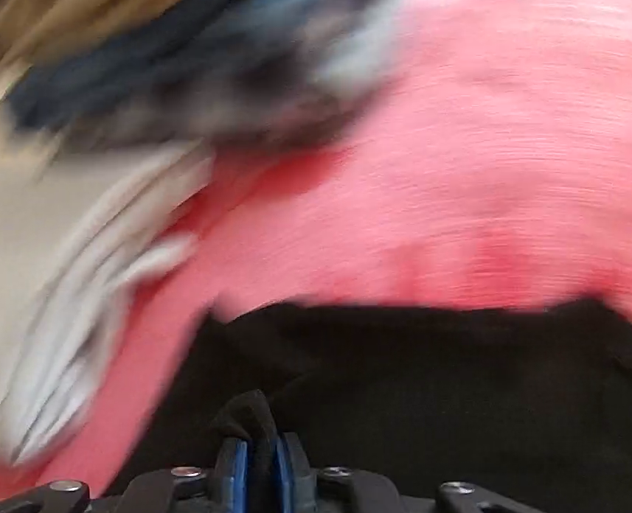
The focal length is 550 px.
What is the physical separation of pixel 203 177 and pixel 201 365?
10.9cm

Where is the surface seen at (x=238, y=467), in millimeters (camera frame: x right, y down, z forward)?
(-15, 41, 102)

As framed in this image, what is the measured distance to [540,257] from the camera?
0.23m

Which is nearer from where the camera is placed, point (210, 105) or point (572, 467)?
point (572, 467)

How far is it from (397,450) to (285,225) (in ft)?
0.46

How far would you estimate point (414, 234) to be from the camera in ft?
0.84

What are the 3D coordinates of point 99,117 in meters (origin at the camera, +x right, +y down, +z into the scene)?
(-0.151, -0.103, 0.365)

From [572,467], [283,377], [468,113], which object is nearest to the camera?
[572,467]

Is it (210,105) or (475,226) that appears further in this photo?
(210,105)

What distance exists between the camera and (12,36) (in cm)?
32.0

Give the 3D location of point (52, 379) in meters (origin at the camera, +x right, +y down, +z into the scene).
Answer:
(-0.108, 0.049, 0.204)

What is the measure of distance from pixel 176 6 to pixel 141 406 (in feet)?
0.71

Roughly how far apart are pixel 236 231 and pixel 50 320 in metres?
0.11

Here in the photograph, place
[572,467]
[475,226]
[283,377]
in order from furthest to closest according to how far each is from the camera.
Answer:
[475,226], [283,377], [572,467]

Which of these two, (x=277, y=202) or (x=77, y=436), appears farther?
(x=277, y=202)

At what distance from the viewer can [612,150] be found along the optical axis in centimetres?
26.1

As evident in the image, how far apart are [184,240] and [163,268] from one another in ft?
0.06

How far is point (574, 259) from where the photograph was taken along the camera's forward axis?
0.22 m

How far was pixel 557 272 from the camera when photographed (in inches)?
8.58

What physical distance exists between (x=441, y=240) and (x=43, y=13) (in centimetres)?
27.9

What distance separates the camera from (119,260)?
0.24 metres

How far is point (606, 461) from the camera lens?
0.15 metres

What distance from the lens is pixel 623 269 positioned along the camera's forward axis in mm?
209
